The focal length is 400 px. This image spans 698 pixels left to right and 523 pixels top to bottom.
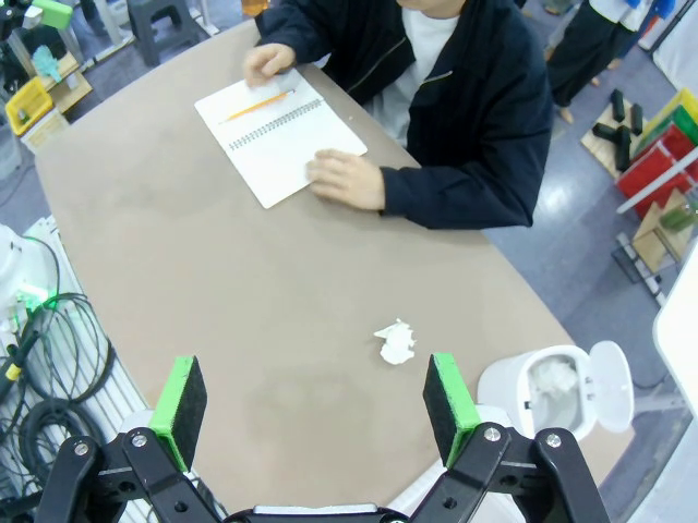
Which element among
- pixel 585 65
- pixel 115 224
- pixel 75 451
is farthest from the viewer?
pixel 585 65

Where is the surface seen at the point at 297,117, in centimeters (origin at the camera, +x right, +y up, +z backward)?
(-9.6, 28.2, -68.7)

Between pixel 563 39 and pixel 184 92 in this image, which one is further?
pixel 563 39

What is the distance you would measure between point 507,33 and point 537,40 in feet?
0.212

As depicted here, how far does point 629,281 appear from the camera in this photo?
1667 millimetres

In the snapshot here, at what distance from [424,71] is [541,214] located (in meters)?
1.289

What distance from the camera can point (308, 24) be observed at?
0.678 metres

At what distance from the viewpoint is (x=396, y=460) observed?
0.529m

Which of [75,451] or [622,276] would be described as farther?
[622,276]

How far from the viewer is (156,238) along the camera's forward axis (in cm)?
59.9

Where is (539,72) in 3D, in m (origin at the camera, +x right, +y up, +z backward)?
(0.302, 0.317, -0.527)

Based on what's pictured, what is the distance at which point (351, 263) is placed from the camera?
2.014 feet

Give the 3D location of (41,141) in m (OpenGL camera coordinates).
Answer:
(-1.543, 0.654, -1.488)

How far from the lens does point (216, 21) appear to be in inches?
74.68

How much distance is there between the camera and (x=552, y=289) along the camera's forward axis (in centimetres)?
161.6

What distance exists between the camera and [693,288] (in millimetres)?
683

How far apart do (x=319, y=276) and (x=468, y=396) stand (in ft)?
1.644

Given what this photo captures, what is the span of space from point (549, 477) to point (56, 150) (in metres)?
0.904

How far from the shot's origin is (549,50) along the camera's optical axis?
75.71 inches

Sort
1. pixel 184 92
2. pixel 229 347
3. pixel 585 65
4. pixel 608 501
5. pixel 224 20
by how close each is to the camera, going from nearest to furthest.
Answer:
pixel 229 347 < pixel 184 92 < pixel 608 501 < pixel 585 65 < pixel 224 20

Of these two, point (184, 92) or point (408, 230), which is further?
point (184, 92)

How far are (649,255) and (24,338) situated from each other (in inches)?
89.39

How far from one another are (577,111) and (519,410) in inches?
87.14
